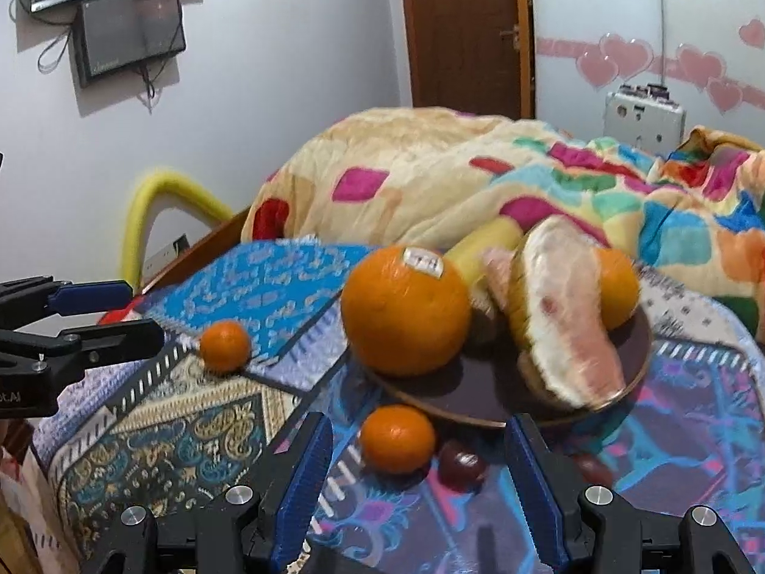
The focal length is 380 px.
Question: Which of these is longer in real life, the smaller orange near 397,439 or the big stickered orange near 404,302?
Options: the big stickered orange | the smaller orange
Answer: the big stickered orange

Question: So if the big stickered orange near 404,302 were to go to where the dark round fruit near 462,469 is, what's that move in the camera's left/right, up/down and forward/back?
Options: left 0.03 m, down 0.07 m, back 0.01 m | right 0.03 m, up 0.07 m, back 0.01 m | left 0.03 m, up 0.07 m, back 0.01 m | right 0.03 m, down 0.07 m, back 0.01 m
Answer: right 0.03 m, down 0.07 m, back 0.01 m

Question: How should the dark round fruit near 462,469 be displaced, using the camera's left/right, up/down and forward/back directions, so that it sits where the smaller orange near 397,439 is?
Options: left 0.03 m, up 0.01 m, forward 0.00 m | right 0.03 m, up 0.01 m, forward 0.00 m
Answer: left 0.03 m, up 0.01 m, forward 0.00 m

